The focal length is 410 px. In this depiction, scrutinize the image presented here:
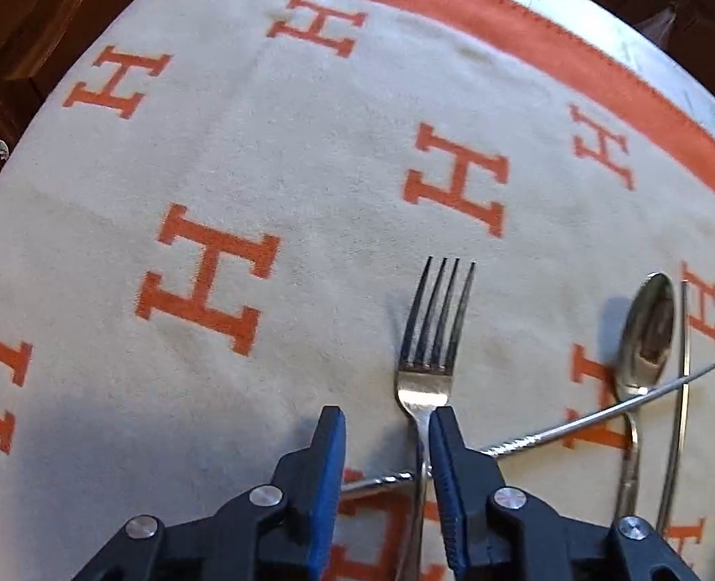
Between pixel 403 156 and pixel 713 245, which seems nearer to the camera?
pixel 403 156

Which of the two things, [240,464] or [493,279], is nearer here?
[240,464]

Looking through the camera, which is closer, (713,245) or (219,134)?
(219,134)

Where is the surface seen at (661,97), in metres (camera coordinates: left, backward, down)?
(-0.245, -0.243, -0.166)

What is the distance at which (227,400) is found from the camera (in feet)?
0.431

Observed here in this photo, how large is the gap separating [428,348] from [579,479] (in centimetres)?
9.1

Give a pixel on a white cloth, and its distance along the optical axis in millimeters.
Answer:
[263, 185], 156 millimeters

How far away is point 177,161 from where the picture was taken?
0.152m

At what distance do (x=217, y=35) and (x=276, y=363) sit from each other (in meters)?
0.169

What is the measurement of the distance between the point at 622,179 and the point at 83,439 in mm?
290

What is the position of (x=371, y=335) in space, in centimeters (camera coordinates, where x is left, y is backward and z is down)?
(-0.5, -14.6, 1.6)

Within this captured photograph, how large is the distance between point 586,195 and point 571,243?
0.034 metres

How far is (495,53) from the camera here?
0.206 metres

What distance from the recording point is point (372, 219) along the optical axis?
15.9 centimetres

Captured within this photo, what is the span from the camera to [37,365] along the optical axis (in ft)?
0.394

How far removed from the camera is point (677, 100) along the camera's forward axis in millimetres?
259

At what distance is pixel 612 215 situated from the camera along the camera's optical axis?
0.613ft

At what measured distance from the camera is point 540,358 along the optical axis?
156 mm
